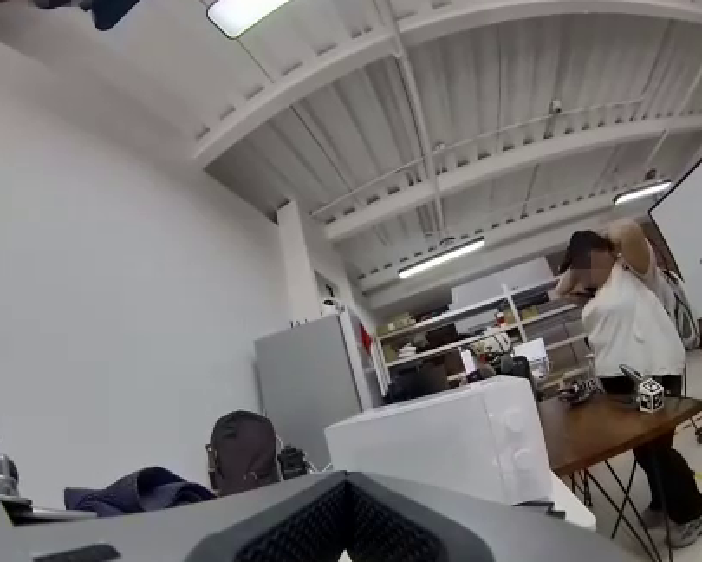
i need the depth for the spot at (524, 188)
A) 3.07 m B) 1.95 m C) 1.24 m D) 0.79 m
A
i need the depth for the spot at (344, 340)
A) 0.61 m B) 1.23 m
B
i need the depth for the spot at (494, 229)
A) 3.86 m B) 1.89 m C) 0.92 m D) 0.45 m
A
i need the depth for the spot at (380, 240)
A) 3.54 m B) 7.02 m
A
